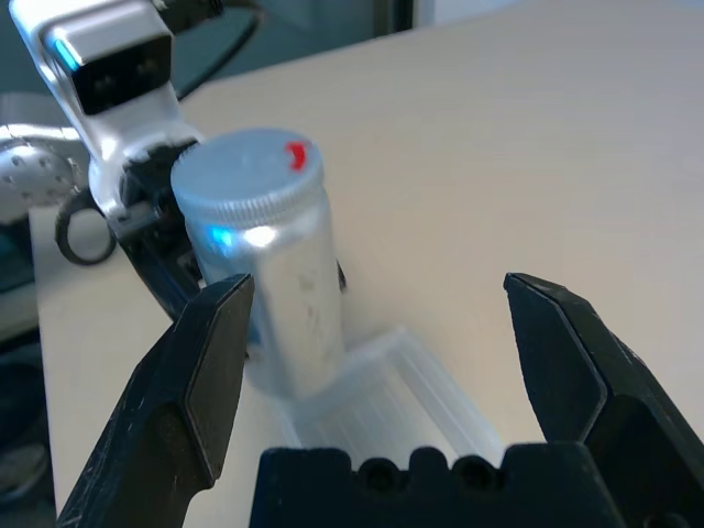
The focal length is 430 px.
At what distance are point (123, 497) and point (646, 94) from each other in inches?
29.29

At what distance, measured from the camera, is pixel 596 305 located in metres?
0.35

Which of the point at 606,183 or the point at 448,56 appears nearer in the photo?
the point at 606,183

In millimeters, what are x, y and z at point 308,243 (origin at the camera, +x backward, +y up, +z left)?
(-157, 7, 13)

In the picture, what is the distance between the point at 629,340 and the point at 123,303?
413mm

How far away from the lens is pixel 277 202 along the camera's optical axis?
14.2 centimetres

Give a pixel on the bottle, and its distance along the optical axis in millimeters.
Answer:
(270, 270), 156 millimeters

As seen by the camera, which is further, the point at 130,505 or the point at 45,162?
the point at 45,162

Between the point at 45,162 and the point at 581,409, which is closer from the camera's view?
the point at 581,409

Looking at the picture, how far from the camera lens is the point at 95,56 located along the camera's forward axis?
6.19 inches

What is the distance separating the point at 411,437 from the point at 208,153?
0.22 metres

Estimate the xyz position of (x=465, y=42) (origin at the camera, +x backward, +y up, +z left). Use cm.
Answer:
(-79.3, 40.4, -22.3)

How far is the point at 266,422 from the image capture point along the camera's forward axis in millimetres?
297

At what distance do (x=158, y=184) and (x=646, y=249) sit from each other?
406mm

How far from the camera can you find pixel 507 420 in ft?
0.94

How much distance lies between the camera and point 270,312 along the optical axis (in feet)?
0.56

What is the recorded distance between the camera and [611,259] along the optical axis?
38.3 centimetres

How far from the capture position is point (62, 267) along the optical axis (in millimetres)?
419
